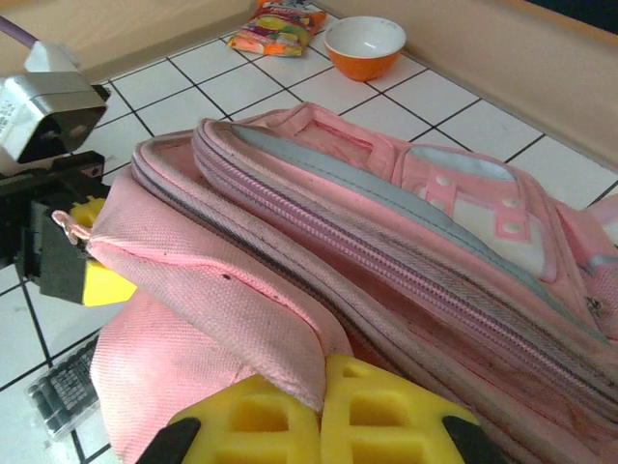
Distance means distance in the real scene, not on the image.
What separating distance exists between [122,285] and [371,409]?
0.189 meters

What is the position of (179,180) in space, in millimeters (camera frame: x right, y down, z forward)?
(-40, -17, 116)

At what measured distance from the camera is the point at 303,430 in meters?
0.060

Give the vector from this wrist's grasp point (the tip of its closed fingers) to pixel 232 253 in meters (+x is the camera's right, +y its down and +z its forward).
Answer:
(-0.022, -0.030, 0.006)

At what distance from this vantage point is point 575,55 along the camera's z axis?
0.447 metres

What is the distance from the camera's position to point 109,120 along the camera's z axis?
21.23 inches

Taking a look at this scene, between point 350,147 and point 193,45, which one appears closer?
point 350,147

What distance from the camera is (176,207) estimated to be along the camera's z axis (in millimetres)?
116

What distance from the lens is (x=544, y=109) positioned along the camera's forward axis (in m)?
0.501

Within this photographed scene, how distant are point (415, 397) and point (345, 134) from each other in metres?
0.354

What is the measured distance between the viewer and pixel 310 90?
56.1 centimetres

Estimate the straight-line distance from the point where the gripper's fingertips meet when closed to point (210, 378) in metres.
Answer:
0.031

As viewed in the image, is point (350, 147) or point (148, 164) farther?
point (350, 147)

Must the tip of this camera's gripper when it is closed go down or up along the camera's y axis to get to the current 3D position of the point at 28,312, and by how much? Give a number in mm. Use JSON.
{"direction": "down", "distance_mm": 40}

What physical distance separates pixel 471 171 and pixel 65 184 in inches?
13.31

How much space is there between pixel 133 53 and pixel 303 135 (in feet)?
1.465

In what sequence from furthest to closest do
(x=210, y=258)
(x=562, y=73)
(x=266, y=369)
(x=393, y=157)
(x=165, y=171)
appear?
1. (x=562, y=73)
2. (x=393, y=157)
3. (x=165, y=171)
4. (x=210, y=258)
5. (x=266, y=369)

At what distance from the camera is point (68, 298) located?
0.220 meters

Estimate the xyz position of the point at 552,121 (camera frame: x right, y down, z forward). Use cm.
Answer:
(32.1, -15.1, 49.7)

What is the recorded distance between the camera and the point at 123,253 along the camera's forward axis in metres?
0.103

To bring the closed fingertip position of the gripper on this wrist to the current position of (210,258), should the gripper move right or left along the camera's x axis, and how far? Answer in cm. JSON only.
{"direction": "left", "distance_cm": 2.7}

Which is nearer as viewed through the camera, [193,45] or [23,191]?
[23,191]

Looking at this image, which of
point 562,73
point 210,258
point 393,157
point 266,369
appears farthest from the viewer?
point 562,73

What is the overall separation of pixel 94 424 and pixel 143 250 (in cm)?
28.4

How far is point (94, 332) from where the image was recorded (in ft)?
1.154

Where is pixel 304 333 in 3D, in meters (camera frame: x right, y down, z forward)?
(-0.001, 0.022, 0.085)

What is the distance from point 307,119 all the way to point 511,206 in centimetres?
21.6
